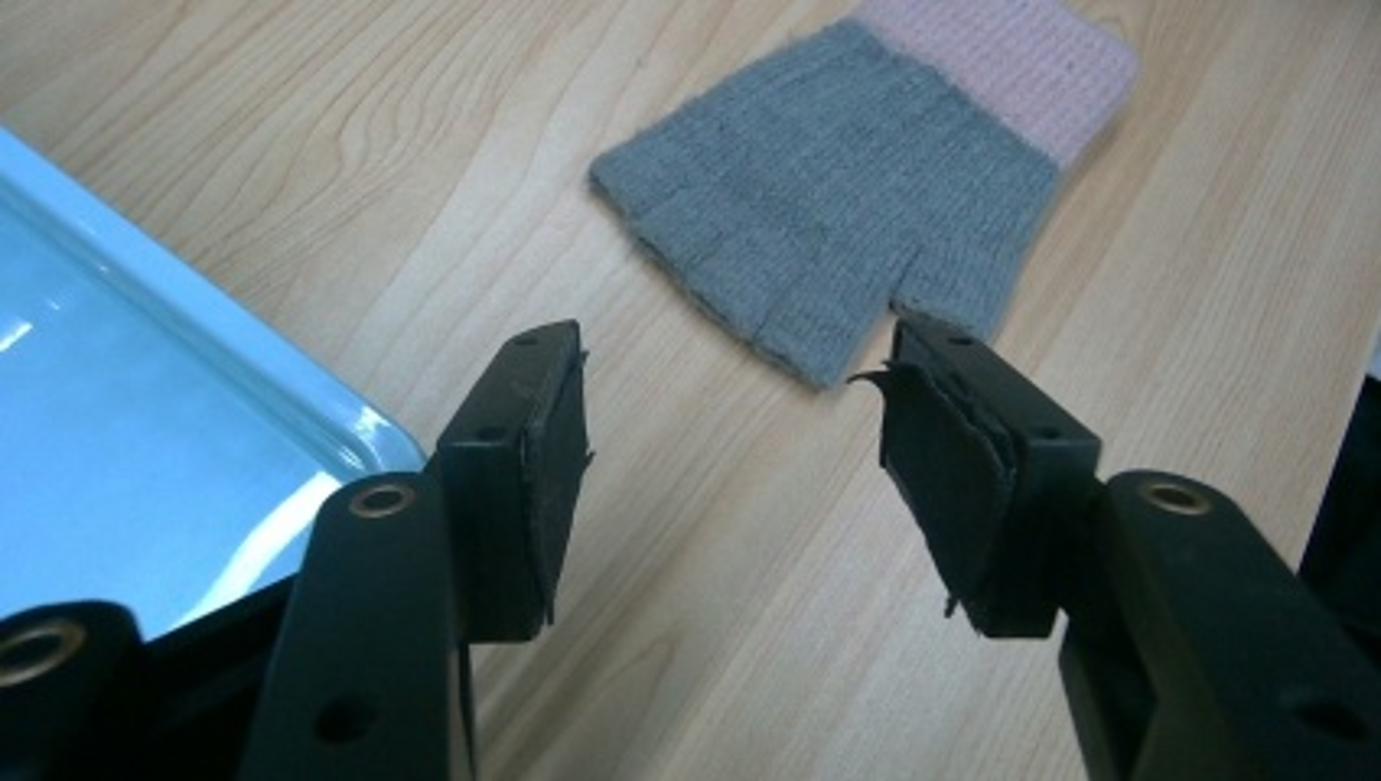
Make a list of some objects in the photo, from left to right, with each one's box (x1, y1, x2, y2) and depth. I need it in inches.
blue plastic tray: [0, 130, 423, 638], 6.5 in
gray knit fingerless glove: [590, 0, 1137, 387], 8.6 in

